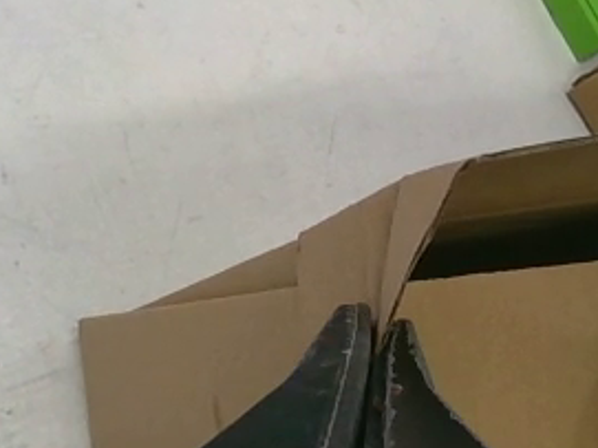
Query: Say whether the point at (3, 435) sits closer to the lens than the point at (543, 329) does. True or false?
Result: False
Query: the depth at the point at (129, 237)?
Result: 355 millimetres
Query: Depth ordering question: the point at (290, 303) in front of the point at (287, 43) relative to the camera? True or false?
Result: True
